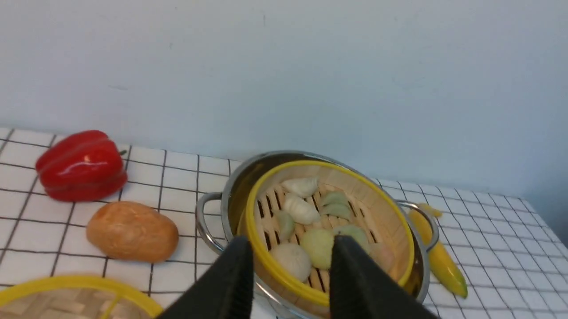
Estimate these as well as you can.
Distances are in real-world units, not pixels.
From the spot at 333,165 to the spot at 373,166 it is 16.8 cm.
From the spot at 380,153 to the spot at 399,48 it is 19.9 cm.
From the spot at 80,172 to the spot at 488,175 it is 72.4 cm.
